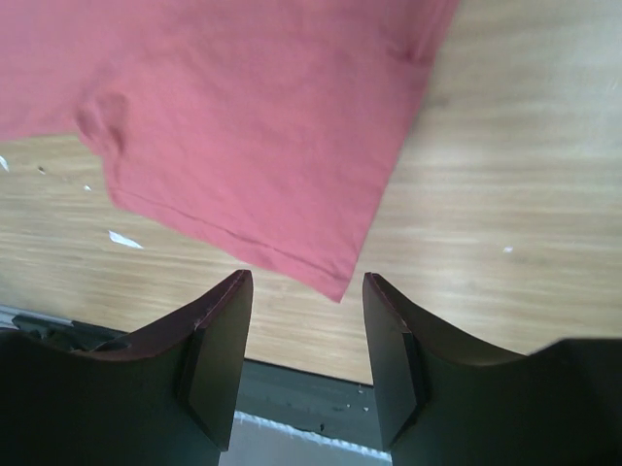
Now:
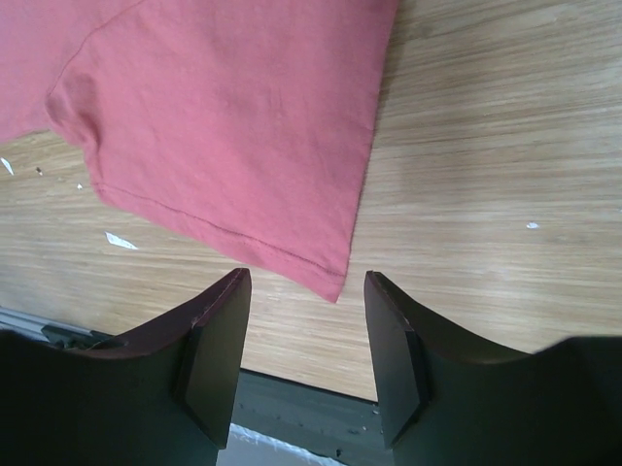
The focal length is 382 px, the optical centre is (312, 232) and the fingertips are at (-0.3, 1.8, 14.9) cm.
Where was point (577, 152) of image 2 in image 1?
[546, 200]
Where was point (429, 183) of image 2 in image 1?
[429, 213]
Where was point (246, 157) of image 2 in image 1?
[273, 180]
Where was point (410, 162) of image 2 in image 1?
[415, 196]
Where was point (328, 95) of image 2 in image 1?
[358, 140]
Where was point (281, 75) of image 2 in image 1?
[318, 119]
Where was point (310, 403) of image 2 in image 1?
[300, 385]
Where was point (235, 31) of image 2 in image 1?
[281, 81]
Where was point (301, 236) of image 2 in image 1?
[315, 247]
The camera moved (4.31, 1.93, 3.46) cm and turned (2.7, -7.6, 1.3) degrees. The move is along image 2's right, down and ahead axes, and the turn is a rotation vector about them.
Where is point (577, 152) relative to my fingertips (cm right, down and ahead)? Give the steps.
Match in image 1: (546, 200)
Lens distortion: small
Without the rotation = (546, 200) rotated by (-2.7, 7.6, -1.3) degrees = (621, 209)
Shift in y = 209 - 152 = 57 px
Pixels from centre = 209 - 232 = -23 px
Depth = (focal length × move down - pixels from centre × move ahead) / shift = (382 × 1.93 - (-23) × 3.46) / 57 = (737.26 - (-79.58)) / 57 = 816.84 / 57 = 14.3 cm
Right of the camera ≈ 10.1 cm
Down from the camera ≈ -3.0 cm
Offset = (right, down, depth) - fingertips = (10.1, -3.0, 14.3) - (-0.3, 1.8, 14.9) = (10.4, -4.8, -0.6) cm
Between the fingers? no
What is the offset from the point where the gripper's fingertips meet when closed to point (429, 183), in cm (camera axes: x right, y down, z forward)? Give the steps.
Match in image 1: (429, 213)
Lens distortion: small
Without the rotation = (429, 213) rotated by (-2.7, 7.6, -1.3) degrees = (487, 227)
Shift in x = 487 - 429 = 58 px
Pixels from centre = 487 - 312 = 175 px
Depth = (focal length × move right - pixels from centre × move ahead) / shift = (382 × 4.31 - 175 × 3.46) / 58 = (1646.42 - 605.5) / 58 = 1040.92 / 58 = 17.9 cm
Right of the camera = (x - centre x) × depth / focal length = (429 - 312) × 17.9 / 382 = 5.5 cm
Down from the camera = (y - centre y) × depth / focal length = (183 - 232) × 17.9 / 382 = -2.3 cm
Offset = (right, down, depth) - fingertips = (5.5, -2.3, 17.9) - (-0.3, 1.8, 14.9) = (5.8, -4.1, 3.0) cm
Between the fingers? no
